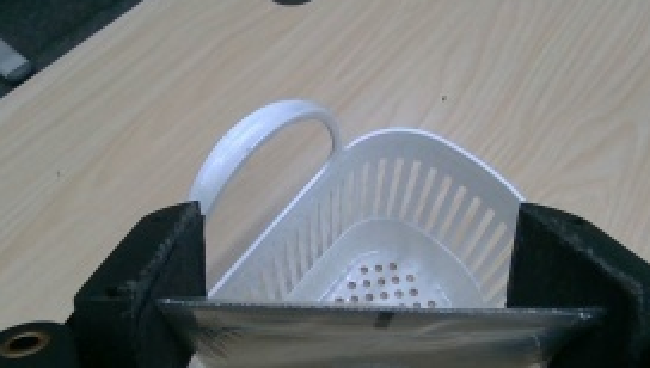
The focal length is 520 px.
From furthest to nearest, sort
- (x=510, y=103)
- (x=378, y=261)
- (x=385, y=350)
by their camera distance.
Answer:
(x=510, y=103)
(x=378, y=261)
(x=385, y=350)

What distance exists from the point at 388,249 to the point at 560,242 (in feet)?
0.70

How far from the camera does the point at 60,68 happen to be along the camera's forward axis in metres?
0.39

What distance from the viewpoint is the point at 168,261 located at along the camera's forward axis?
0.273 feet

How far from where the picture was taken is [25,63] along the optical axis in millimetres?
1228

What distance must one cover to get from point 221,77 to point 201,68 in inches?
0.70

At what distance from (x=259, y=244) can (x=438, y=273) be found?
0.423 ft

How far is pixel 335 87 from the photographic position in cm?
37.8

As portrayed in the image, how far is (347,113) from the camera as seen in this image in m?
0.36

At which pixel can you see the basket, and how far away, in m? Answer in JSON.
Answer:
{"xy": [417, 213], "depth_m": 0.269}

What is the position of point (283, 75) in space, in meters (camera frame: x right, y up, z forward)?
(-0.031, 0.079, 0.384)

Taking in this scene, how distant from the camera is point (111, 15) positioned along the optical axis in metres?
1.35

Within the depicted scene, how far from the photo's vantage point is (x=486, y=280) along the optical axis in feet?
0.84

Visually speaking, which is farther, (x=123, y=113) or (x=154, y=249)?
(x=123, y=113)

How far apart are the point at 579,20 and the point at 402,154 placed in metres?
0.27

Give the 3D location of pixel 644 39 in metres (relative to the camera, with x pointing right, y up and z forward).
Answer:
(0.247, 0.112, 0.409)

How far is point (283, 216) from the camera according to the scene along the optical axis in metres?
0.20

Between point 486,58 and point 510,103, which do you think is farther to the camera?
point 486,58
